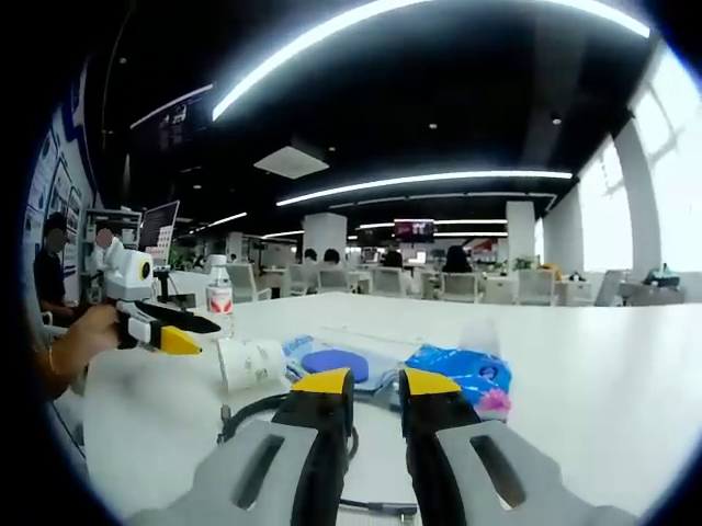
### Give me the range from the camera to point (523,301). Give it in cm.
240.4cm from the camera.

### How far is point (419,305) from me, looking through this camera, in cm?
Its depth is about 94.5cm.

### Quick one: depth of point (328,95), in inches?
83.0in or so.

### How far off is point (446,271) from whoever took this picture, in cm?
The depth is 281.8cm.

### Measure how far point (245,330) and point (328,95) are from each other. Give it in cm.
Approximately 267.6cm.

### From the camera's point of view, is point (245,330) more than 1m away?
No

